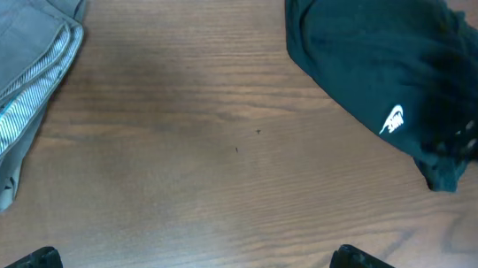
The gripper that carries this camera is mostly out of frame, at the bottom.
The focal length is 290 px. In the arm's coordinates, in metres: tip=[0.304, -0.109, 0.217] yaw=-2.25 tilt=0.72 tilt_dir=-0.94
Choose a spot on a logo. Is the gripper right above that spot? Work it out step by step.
Logo: at (395, 120)
Where the gripper would land: (151, 238)
Error right in the image: about 0.331 m
Error up in the image: about 0.159 m
Image right, in the arm's axes = (cos(yaw), sin(yaw)) = (cos(-2.25), sin(-2.25)) = (-0.628, -0.778)
Image up, in the arm's axes = (-sin(yaw), cos(yaw)) = (0.778, -0.628)
Move = error right * image right + error up * image up = 0.331 * (-0.628, -0.778) + 0.159 * (0.778, -0.628) = (-0.084, -0.357) m
Target = tip + move = (0.304, -0.109) + (-0.084, -0.357) = (0.220, -0.466) m
Length of the move = sqrt((-0.084)^2 + (-0.357)^2) = 0.367 m
Lined up (within 0.02 m)? 0.367 >= 0.02, so no
